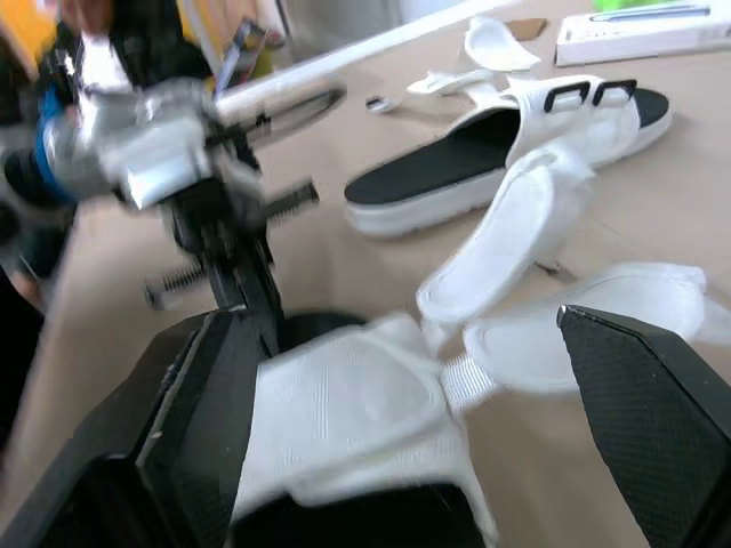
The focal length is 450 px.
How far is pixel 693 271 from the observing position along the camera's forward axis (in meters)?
0.154

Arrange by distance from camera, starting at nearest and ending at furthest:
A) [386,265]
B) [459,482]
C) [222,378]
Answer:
[222,378]
[459,482]
[386,265]

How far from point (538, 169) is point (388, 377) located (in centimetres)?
9.9

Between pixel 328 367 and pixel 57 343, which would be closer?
pixel 328 367

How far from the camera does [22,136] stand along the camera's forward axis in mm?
299

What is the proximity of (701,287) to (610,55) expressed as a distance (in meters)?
0.429

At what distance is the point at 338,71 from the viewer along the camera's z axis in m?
0.701

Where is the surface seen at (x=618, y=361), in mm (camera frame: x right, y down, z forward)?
(45, 15, 79)

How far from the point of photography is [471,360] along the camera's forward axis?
0.489 ft

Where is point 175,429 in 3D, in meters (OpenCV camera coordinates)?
(-0.026, 0.020, 0.058)

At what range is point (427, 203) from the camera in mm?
297

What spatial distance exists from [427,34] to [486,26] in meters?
0.420

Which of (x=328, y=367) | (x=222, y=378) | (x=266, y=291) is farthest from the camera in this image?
(x=266, y=291)

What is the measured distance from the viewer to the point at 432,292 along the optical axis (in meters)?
0.188

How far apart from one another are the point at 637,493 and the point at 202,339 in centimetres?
7.6

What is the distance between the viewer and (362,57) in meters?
0.732

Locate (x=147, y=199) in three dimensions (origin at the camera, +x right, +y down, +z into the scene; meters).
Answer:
(-0.097, -0.034, 0.194)

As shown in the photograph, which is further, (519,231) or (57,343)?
(57,343)

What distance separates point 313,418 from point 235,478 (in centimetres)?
7.1

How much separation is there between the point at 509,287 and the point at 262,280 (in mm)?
128

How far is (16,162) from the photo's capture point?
0.295 metres

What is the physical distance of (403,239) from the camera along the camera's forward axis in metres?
0.312

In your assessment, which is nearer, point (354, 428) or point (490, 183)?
point (354, 428)
